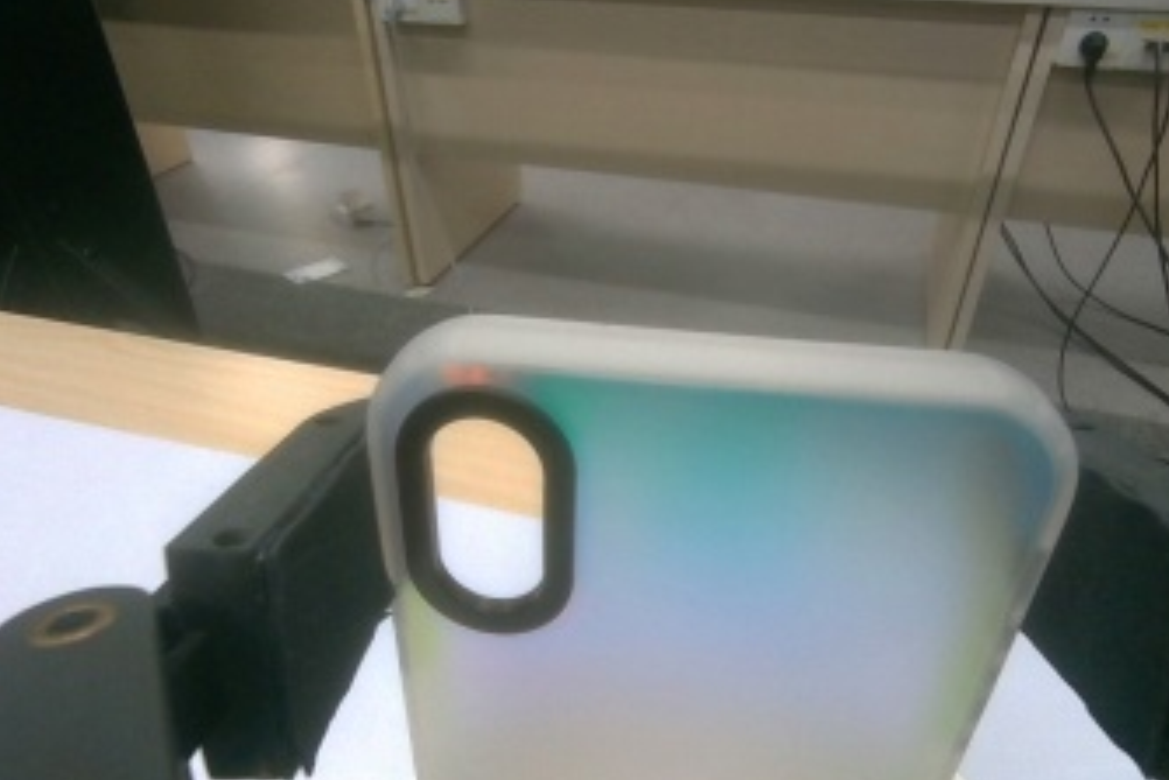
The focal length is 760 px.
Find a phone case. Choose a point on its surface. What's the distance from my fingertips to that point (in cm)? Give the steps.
Where the fingertips would meet: pixel (680, 430), depth: about 11.2 cm
Phone case: pixel (806, 494), depth: about 7.4 cm
Forward = object depth - fingertip depth = 7.4 - 11.2 = -3.8 cm
Right of the fingertips: about 0.9 cm
Down from the fingertips: about 0.4 cm
Distance = sqrt(forward^2 + right^2 + down^2) = sqrt((-3.8)^2 + 0.9^2 + 0.4^2) = 3.9 cm
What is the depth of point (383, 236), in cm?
202.2
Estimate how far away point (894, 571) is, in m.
0.078
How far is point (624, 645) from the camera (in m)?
0.084
